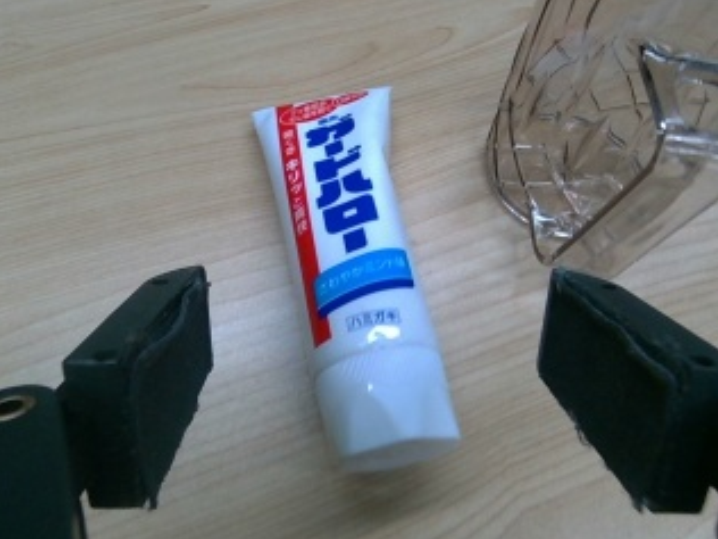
The range from the camera to the tube located at <355, 280> is six inches.
The range from the camera to the surface at <307, 183> is seven inches.
The range from the camera to the mug located at <623, 123> is six inches.
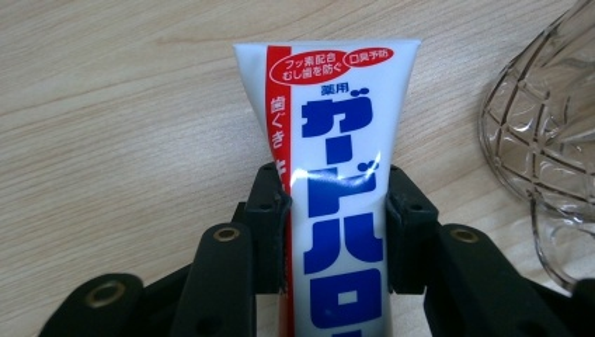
The range from the camera to the surface at <229, 162> is five inches.
The range from the camera to the white toothpaste tube located at <330, 162> is three inches.
The range from the camera to the surface at <549, 21> is five inches.
